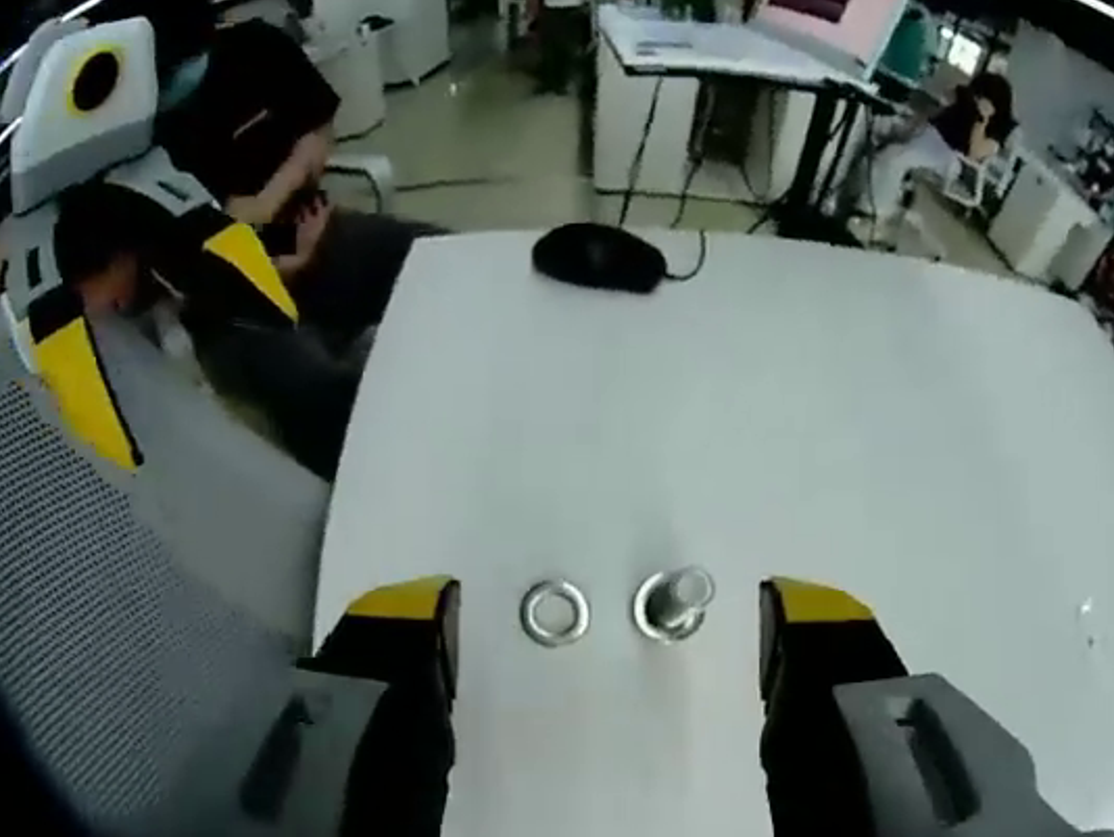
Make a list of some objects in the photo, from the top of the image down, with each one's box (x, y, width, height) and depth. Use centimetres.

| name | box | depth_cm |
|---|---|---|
| white desk | [592, 4, 280, 196] | 31.3 |
| white desk | [305, 29, 81, 111] | 203.1 |
| black computer mouse | [532, 223, 136, 71] | 34.5 |
| silver metal ring | [632, 572, 73, 71] | 21.0 |
| silver metal ring | [519, 580, 71, 67] | 21.6 |

